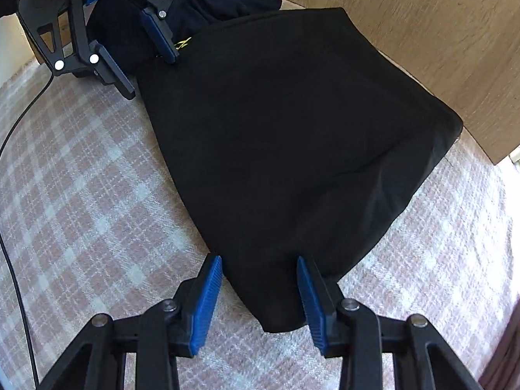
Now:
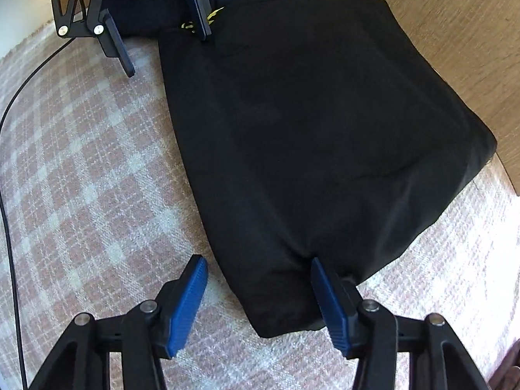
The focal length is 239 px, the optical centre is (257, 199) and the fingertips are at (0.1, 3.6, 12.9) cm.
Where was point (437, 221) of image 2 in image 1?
[412, 202]
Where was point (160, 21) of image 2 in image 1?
[137, 54]
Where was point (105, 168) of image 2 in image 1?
[113, 200]
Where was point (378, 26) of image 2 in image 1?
[337, 35]
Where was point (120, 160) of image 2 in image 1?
[126, 191]
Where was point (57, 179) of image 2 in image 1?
[66, 215]
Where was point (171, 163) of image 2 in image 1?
[173, 187]
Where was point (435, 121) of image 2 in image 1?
[403, 114]
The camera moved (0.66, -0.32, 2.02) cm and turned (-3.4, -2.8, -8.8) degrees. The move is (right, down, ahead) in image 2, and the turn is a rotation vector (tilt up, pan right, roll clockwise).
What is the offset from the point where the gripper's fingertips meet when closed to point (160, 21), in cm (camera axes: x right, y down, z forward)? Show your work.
Match in image 1: (137, 54)
Lens distortion: too large to triangulate
Depth by eye ≈ 15.8 cm
Right of the camera ≈ -8.8 cm
Down from the camera ≈ -16.1 cm
From the fingertips = (right, down, depth) - fingertips = (-8.8, -16.1, 15.8) - (0.1, 3.6, 12.9) = (-8.9, -19.7, 2.9) cm
Would the fingertips close on that exact spot? no
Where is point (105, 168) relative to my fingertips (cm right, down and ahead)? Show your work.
Match in image 1: (113, 200)
Lens distortion: too large to triangulate
Depth by eye ≈ 14.0 cm
Right of the camera ≈ -10.5 cm
Down from the camera ≈ -2.1 cm
From the fingertips = (right, down, depth) - fingertips = (-10.5, -2.1, 14.0) - (0.1, 3.6, 12.9) = (-10.6, -5.7, 1.1) cm
Would the fingertips close on that exact spot? no
